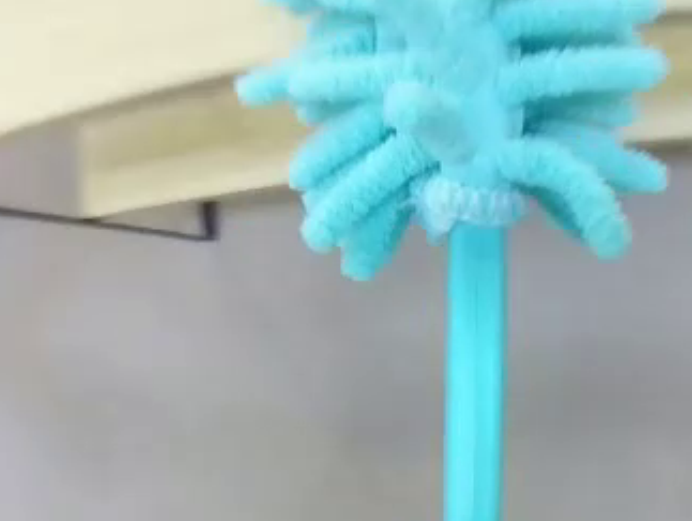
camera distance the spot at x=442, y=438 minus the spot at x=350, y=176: 403 mm.
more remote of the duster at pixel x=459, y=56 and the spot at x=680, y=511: The spot at x=680, y=511.
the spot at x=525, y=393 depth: 523 mm.
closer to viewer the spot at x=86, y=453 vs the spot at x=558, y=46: The spot at x=558, y=46.
